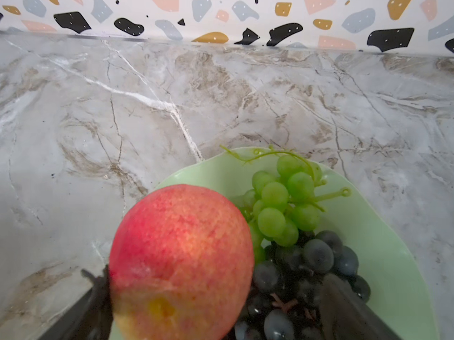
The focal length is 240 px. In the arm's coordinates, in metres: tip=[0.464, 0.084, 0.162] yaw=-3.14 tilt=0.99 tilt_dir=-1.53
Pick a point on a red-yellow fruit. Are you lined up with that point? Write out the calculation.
Red-yellow fruit: pixel (181, 269)
Going straight down, the gripper lands at: (220, 288)
Error right in the picture ≈ -0.013 m
Error up in the picture ≈ 0.005 m
Picture right, in the arm's axes = (cos(yaw), sin(yaw)) = (cos(-3.14), sin(-3.14)) = (-1.000, -0.002)
Picture up, in the arm's axes = (-sin(yaw), cos(yaw)) = (0.002, -1.000)
Move = error right × picture right + error up × picture up = -0.013 × (-1.000, -0.002) + 0.005 × (0.002, -1.000) = (0.013, -0.005) m
New position = tip + move = (0.464, 0.084) + (0.013, -0.005) = (0.477, 0.079) m
Length of the move = √(0.013² + (-0.005)²) = 0.014 m
Lined up (within 0.02 m)? 0.014 < 0.02, so yes
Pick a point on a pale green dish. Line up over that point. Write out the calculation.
Pale green dish: pixel (382, 235)
Going straight down, the gripper lands at: (220, 288)
Error right in the picture ≈ 0.115 m
Error up in the picture ≈ 0.037 m
Picture right, in the arm's axes = (cos(yaw), sin(yaw)) = (cos(-3.14), sin(-3.14)) = (-1.000, -0.002)
Picture up, in the arm's axes = (-sin(yaw), cos(yaw)) = (0.002, -1.000)
Move = error right × picture right + error up × picture up = 0.115 × (-1.000, -0.002) + 0.037 × (0.002, -1.000) = (-0.115, -0.037) m
New position = tip + move = (0.464, 0.084) + (-0.115, -0.037) = (0.349, 0.047) m
Length of the move = √((-0.115)² + (-0.037)²) = 0.121 m
Lined up before the move (within 0.02 m)? 0.121 ≥ 0.02, so no
